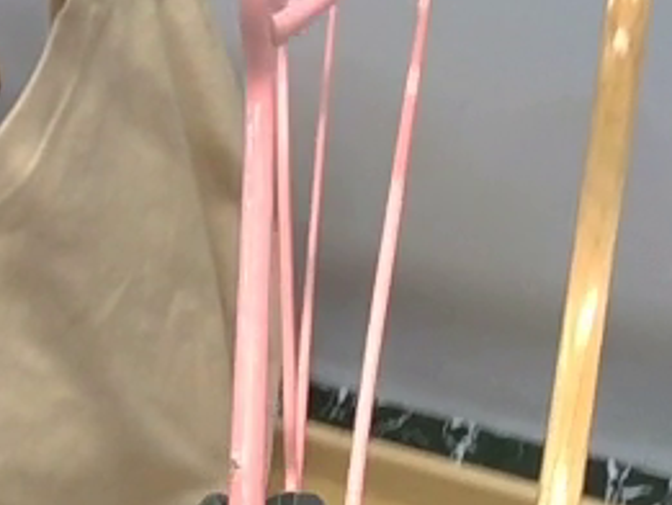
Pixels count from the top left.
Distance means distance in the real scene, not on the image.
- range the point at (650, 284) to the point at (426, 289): 168 mm.
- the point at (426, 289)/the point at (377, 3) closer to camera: The point at (377, 3).
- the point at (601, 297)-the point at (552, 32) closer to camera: The point at (601, 297).
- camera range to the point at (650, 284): 699 mm.
